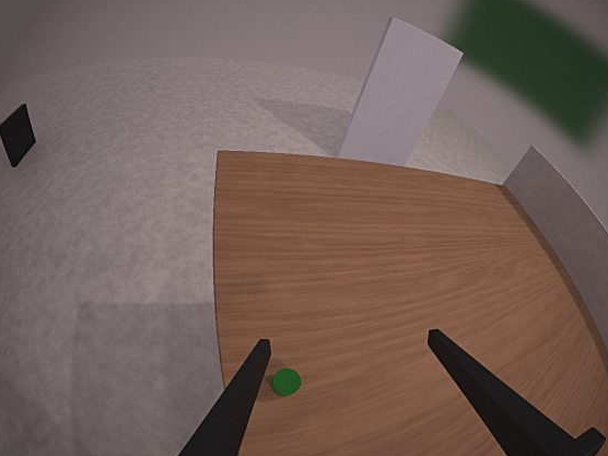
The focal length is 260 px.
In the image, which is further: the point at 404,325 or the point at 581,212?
the point at 581,212

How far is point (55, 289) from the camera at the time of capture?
796 mm

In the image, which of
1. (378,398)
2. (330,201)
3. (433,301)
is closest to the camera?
(378,398)

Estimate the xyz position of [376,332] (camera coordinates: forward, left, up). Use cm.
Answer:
(26.0, -7.7, -11.3)

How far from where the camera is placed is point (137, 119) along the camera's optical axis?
177.0 centimetres

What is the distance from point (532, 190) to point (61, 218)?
2.075m

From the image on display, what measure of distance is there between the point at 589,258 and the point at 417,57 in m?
1.542

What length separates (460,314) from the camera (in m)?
0.297

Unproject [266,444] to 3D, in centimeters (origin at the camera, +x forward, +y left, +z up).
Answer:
(16.6, 3.6, -17.9)

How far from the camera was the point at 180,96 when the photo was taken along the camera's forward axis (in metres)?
2.173

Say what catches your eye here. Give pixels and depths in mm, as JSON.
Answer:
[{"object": "cylinder", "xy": [285, 382], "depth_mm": 189}]

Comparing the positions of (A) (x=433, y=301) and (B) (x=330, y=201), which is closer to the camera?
(A) (x=433, y=301)

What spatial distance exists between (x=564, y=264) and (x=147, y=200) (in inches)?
70.09

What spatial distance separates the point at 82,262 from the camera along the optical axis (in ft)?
3.035

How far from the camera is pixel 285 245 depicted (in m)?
0.314

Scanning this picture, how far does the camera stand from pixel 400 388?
220 mm

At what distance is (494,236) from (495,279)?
13.0 cm

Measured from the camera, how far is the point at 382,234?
366 millimetres
